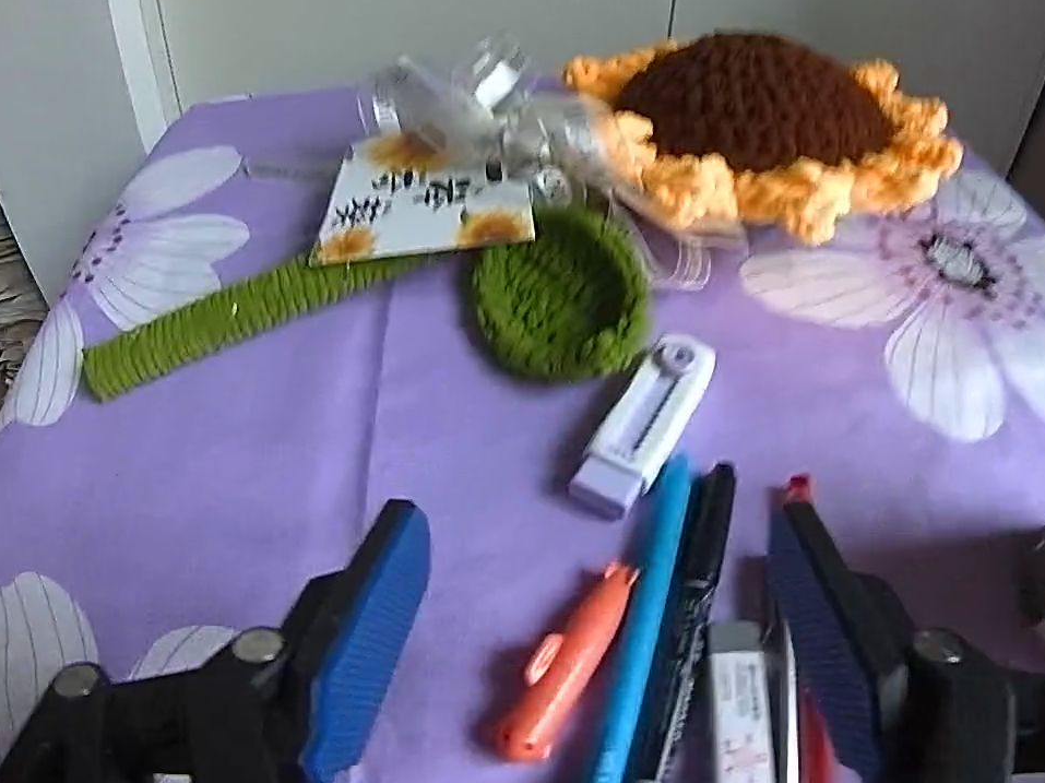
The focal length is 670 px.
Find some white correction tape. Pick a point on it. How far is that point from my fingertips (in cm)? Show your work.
Where the fingertips would meet: at (609, 517), depth ~ 13.1 cm
White correction tape: at (646, 423), depth ~ 22.5 cm
Forward = object depth - fingertip depth = 22.5 - 13.1 = 9.4 cm
Right of the fingertips ~ 1.3 cm
Down from the fingertips ~ -0.8 cm
Total distance = sqrt(forward**2 + right**2 + down**2) = sqrt(9.4**2 + 1.3**2 + (-0.8)**2) = 9.5 cm
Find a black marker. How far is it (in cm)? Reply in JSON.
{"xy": [685, 647], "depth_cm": 17.4}
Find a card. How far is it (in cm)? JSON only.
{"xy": [423, 204], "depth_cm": 27.1}
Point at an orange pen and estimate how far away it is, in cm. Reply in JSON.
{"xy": [570, 657], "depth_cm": 16.6}
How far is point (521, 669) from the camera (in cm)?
17.3
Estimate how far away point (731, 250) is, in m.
0.319
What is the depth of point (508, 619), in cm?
18.4
